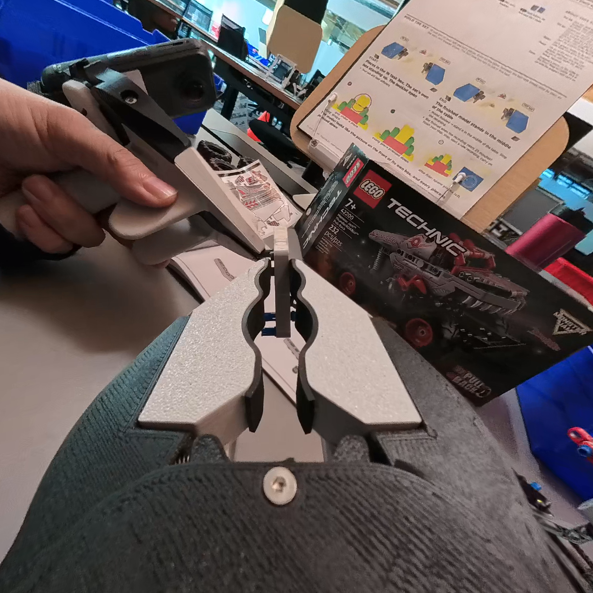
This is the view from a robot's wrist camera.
> Now find how far the instruction board @ 454,76 is from the grey angled beam @ 281,286.
A) 0.297 meters B) 1.224 meters C) 0.476 meters D) 0.763 meters
C
> Tell me the distance between the camera and the sticker sheet @ 256,190.
A) 0.839 meters B) 0.408 meters
B
> Is the grey angled beam @ 281,286 farther from the camera than the instruction board @ 454,76, or is it the other way around?
A) the instruction board B) the grey angled beam
A
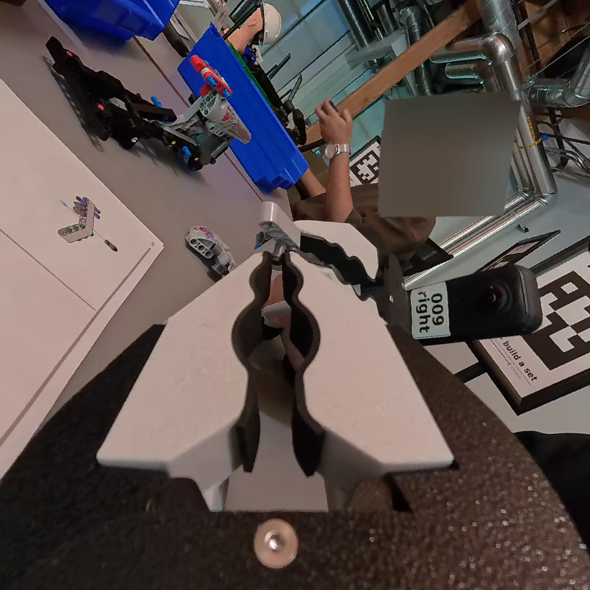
> Now find how far the loose grey panel @ 211,246 is from the person @ 337,153.
A) 1.250 meters B) 0.790 meters C) 3.127 meters D) 1.977 meters
B
> Tell me the distance between the camera and the loose grey panel @ 211,246.
A) 1.617 meters B) 0.919 meters C) 0.522 meters D) 0.297 meters
D
> Is the spot at 263,39 farther from the camera than the person @ 337,153, or is it the other way around?
A) the person @ 337,153 B) the spot at 263,39
B
